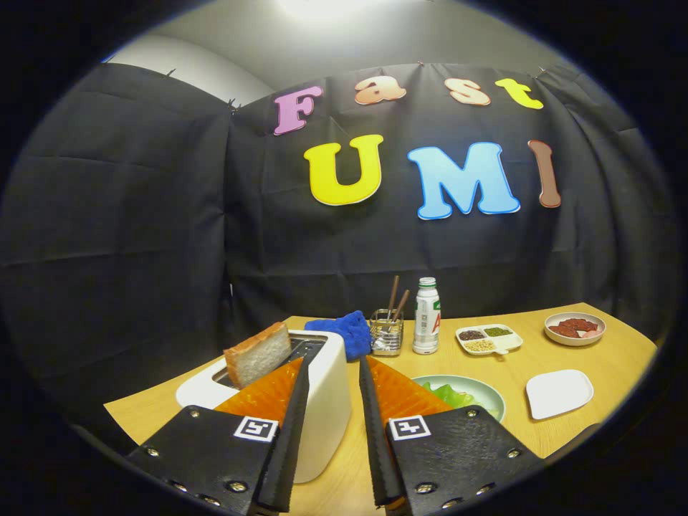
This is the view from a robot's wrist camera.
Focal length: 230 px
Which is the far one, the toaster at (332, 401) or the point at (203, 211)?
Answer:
The point at (203, 211).
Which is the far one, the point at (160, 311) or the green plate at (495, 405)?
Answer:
The point at (160, 311).
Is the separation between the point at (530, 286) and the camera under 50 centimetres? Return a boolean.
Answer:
False
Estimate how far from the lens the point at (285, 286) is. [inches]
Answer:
Approx. 35.8 inches.
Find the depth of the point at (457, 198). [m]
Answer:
Approx. 0.686 metres.
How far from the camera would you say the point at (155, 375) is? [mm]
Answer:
Approx. 585 millimetres.
